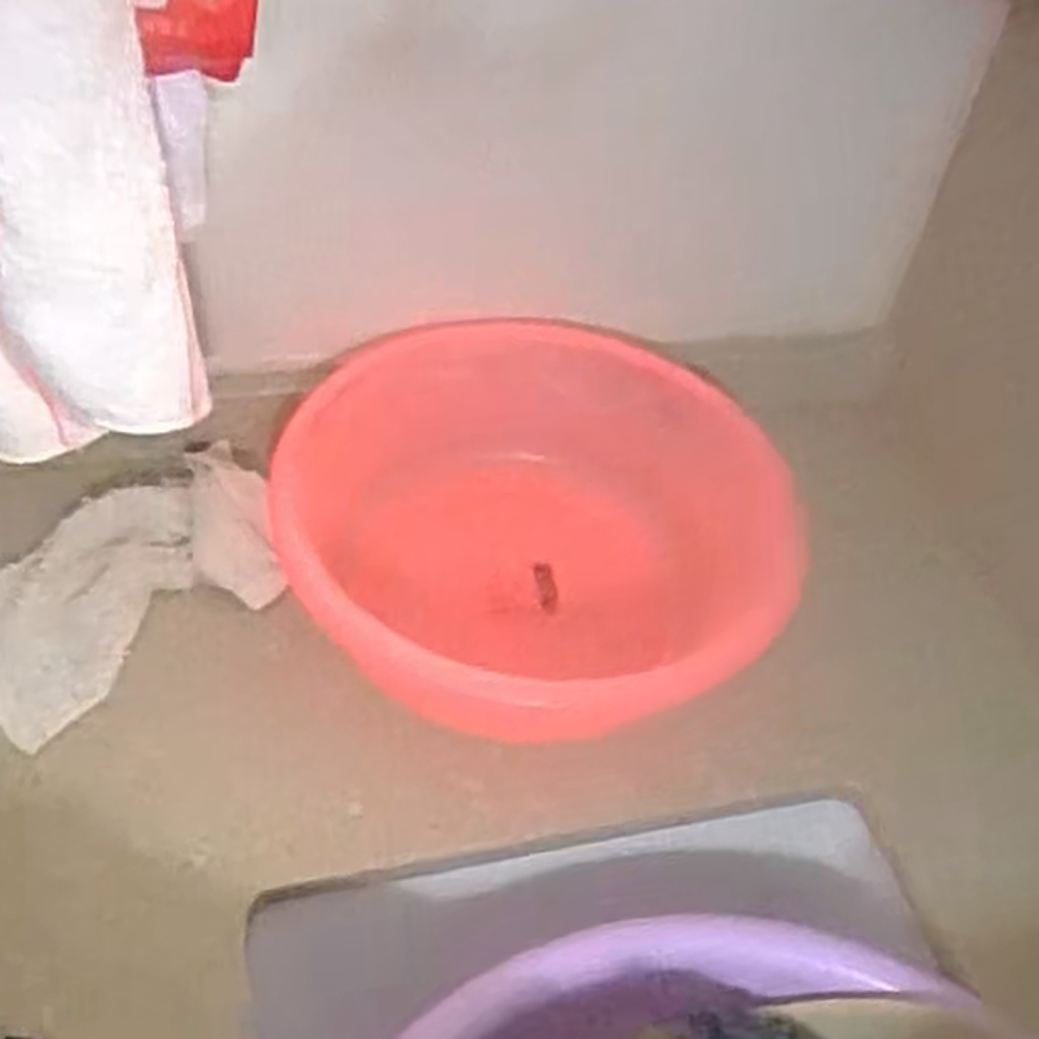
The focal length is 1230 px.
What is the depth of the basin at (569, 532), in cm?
60.8
